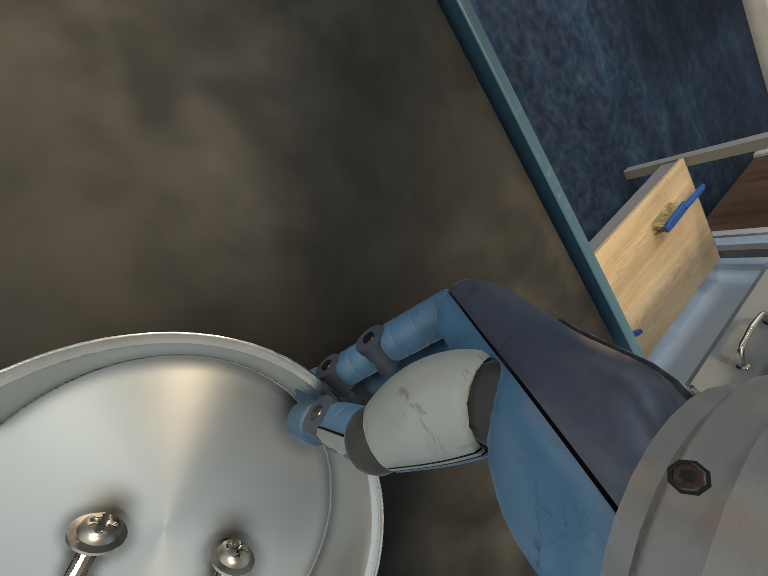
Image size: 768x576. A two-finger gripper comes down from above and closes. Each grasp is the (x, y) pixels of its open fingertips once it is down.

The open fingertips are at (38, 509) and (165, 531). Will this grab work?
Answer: Yes

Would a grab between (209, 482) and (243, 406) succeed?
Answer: No

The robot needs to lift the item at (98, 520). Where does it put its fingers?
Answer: [[80, 565], [130, 476]]

